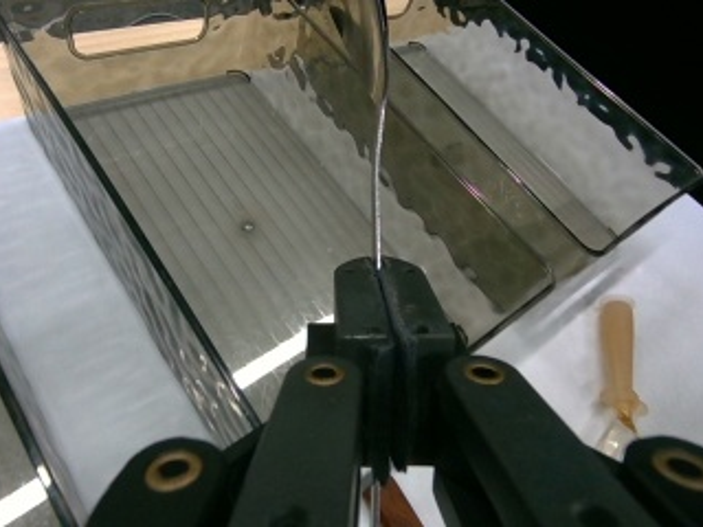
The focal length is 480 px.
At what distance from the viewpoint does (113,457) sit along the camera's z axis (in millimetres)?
194

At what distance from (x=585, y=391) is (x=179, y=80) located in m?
0.330

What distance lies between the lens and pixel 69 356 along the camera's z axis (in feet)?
0.688

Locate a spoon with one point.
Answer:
(376,165)

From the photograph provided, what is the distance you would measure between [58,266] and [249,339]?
0.101 m

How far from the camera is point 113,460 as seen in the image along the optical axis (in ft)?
0.634

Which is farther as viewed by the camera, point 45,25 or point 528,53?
point 528,53

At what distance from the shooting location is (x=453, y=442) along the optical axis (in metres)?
0.072

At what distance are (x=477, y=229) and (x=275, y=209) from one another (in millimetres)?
120

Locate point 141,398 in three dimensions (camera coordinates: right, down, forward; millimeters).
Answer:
(-94, 61, 210)

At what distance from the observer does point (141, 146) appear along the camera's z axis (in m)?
0.284

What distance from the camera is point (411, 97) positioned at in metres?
0.286

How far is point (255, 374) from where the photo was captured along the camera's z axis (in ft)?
0.754

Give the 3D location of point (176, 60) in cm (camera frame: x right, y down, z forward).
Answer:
(-11.6, -13.4, 31.1)

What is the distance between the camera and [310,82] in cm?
30.2

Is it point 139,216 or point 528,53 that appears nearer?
point 139,216

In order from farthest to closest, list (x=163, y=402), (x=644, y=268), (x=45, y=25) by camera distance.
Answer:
(x=644, y=268), (x=45, y=25), (x=163, y=402)

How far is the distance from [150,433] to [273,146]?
194 mm
